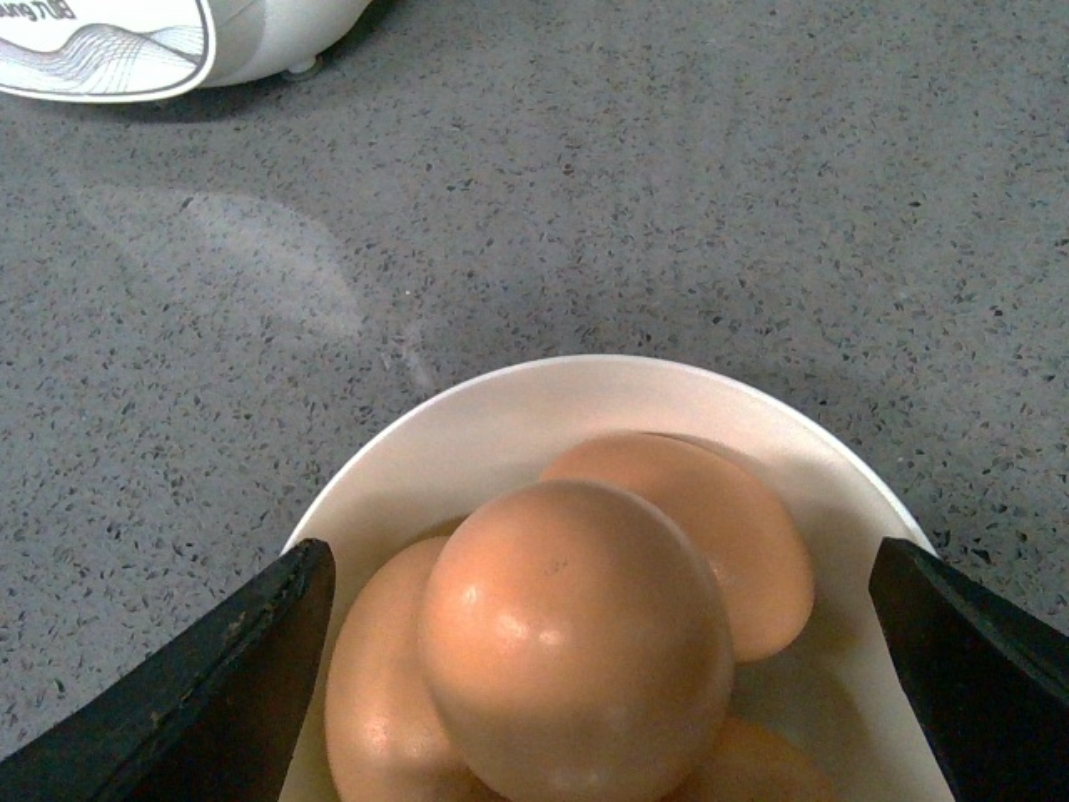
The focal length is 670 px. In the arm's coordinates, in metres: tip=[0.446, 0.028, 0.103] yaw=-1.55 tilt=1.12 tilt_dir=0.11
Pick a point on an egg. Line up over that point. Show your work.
Egg: pixel (577, 642)
Spot straight below the gripper: (587, 558)
Error right in the image ≈ 0.001 m
Error up in the image ≈ -0.017 m
Image right, in the arm's axes = (cos(yaw), sin(yaw)) = (cos(-1.55), sin(-1.55)) = (0.021, -1.000)
Image up, in the arm's axes = (-sin(yaw), cos(yaw)) = (1.000, 0.021)
Move = error right × image right + error up × image up = 0.001 × (0.021, -1.000) + (-0.017) × (1.000, 0.021) = (-0.017, -0.001) m
Goal = tip + move = (0.446, 0.028) + (-0.017, -0.001) = (0.429, 0.027) m
Distance to move = √((-0.017)² + (-0.001)²) = 0.017 m
Lined up to begin with (within 0.02 m)? 0.017 < 0.02, so yes
